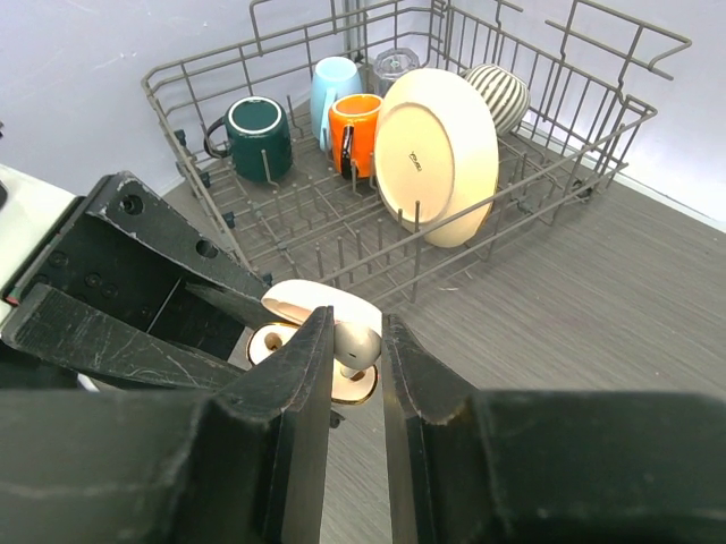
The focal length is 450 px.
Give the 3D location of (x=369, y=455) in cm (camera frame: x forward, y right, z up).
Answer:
(45.9, 0.5, -19.1)

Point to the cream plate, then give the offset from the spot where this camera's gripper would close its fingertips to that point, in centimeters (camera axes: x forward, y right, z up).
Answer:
[437, 153], offset (31.2, 7.8, 14.1)

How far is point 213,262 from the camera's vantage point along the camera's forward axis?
0.187 m

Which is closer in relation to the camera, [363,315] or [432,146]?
[363,315]

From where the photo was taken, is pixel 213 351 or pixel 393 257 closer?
pixel 213 351

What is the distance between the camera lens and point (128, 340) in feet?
0.545

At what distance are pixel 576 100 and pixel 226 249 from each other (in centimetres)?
54.9

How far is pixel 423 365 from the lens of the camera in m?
0.095

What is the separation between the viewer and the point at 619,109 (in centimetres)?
59.5

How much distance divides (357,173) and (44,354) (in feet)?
1.573

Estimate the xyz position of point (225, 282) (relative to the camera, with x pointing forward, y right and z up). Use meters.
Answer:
(0.186, -0.058, -0.005)

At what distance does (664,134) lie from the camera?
0.628 m

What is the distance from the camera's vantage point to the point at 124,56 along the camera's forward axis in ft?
1.922

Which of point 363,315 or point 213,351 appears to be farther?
point 213,351

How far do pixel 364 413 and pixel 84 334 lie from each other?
36.6cm

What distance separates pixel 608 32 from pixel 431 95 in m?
0.331

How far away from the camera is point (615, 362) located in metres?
0.511

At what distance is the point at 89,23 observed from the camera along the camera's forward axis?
0.535 m
